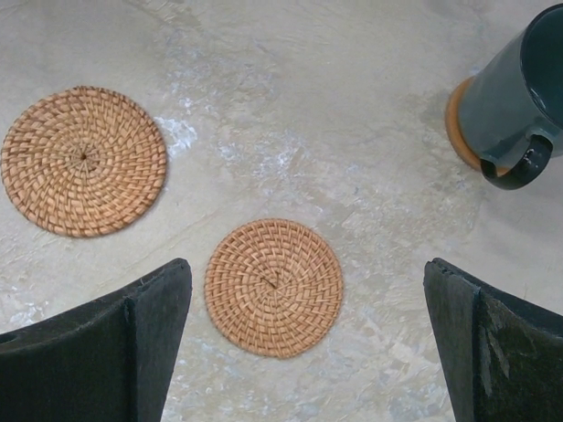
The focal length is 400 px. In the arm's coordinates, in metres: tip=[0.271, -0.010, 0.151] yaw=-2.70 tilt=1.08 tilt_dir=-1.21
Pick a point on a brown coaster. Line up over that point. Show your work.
Brown coaster: pixel (85, 150)
Where the gripper would land: (281, 281)
Error right in the picture ≈ -0.138 m
Error up in the picture ≈ 0.089 m
Picture right, in the arm's axes = (cos(yaw), sin(yaw)) = (cos(-2.70), sin(-2.70)) = (-0.904, -0.427)
Picture up, in the arm's axes = (-sin(yaw), cos(yaw)) = (0.427, -0.904)
Move = error right · picture right + error up · picture up = -0.138 · (-0.904, -0.427) + 0.089 · (0.427, -0.904) = (0.163, -0.022) m
New position = tip + move = (0.271, -0.010) + (0.163, -0.022) = (0.434, -0.032) m
Distance to move = √(0.163² + (-0.022)²) = 0.164 m
Lined up before the move (within 0.02 m)? 0.164 ≥ 0.02, so no
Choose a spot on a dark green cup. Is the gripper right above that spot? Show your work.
Dark green cup: pixel (556, 96)
Where the gripper would land: (281, 281)
Error right in the picture ≈ 0.215 m
Error up in the picture ≈ 0.145 m
Picture right, in the arm's axes = (cos(yaw), sin(yaw)) = (cos(-2.70), sin(-2.70)) = (-0.904, -0.427)
Picture up, in the arm's axes = (-sin(yaw), cos(yaw)) = (0.427, -0.904)
Move = error right · picture right + error up · picture up = 0.215 · (-0.904, -0.427) + 0.145 · (0.427, -0.904) = (-0.132, -0.223) m
New position = tip + move = (0.271, -0.010) + (-0.132, -0.223) = (0.139, -0.233) m
Distance to move = √((-0.132)² + (-0.223)²) = 0.259 m
Lined up (within 0.02 m)? 0.259 ≥ 0.02, so no
